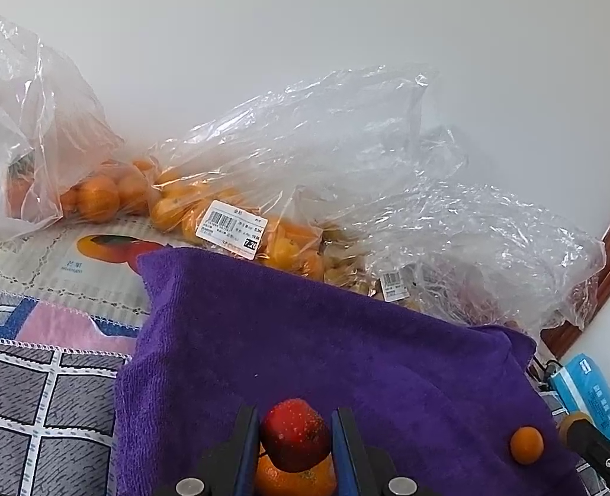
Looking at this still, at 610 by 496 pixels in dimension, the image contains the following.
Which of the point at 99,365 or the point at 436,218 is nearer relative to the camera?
the point at 99,365

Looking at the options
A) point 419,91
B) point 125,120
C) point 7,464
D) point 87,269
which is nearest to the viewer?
point 7,464

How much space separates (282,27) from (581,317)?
55.6 centimetres

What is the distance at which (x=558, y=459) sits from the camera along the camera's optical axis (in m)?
0.22

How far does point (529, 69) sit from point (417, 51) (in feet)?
0.55

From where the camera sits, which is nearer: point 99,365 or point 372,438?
point 99,365

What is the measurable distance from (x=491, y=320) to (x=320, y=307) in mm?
232

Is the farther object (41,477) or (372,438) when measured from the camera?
(372,438)

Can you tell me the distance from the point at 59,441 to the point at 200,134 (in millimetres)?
274

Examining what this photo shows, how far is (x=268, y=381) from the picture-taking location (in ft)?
0.68

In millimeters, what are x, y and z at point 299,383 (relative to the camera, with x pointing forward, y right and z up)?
(217, -3, -84)

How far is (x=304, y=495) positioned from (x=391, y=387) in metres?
0.14

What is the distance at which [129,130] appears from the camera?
344mm

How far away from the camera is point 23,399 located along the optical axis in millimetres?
127

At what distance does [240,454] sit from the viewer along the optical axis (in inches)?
3.13

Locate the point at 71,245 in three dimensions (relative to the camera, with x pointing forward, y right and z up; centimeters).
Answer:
(23.9, -17.7, 1.1)

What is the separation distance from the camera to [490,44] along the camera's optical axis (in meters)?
0.35

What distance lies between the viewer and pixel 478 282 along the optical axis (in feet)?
1.13

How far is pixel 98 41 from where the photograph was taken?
0.958 feet

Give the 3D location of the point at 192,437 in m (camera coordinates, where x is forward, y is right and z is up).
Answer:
(0.141, -0.051, -0.082)

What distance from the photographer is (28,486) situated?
0.09 metres

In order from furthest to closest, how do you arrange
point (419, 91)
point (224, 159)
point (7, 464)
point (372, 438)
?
point (224, 159)
point (419, 91)
point (372, 438)
point (7, 464)

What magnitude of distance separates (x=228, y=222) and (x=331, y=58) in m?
0.21
